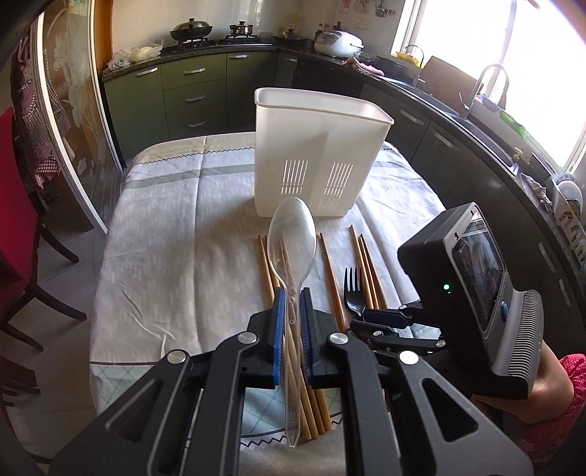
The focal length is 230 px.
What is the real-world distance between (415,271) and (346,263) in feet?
0.59

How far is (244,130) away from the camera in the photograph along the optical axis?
174.4 centimetres

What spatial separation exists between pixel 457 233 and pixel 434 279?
29 millimetres

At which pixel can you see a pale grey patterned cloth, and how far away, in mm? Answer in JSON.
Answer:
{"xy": [165, 220], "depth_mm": 277}

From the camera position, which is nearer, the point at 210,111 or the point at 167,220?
the point at 167,220

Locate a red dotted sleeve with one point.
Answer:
(572, 378)

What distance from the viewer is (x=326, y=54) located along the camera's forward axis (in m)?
1.11

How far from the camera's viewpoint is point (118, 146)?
1173mm

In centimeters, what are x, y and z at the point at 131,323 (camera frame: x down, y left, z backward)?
(9.1, 17.5, -18.9)

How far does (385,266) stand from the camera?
0.28 m

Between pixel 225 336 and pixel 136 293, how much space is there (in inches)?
4.70

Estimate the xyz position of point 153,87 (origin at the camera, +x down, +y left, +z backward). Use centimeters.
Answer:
(-101.2, 91.5, -102.6)

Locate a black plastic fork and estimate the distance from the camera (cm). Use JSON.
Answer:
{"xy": [353, 293], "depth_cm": 25.0}

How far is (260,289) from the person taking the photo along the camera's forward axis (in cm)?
24.0

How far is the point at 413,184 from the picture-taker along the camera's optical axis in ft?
1.34

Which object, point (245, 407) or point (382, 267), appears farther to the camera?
point (382, 267)

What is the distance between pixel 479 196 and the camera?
0.61 m

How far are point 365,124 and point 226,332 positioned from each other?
9.83 inches

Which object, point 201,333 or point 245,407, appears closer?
point 245,407

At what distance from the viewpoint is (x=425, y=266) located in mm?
91

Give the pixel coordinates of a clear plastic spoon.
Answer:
[292,234]
